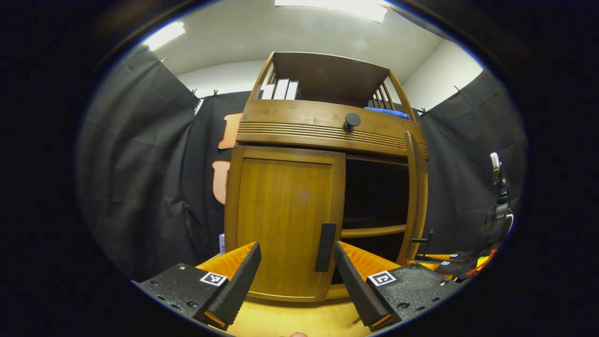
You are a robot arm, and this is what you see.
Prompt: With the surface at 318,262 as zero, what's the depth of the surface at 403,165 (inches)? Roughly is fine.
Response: 4 inches

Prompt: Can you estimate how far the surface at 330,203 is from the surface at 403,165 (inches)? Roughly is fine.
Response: 10 inches

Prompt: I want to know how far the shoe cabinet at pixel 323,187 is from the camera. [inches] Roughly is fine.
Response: 13 inches

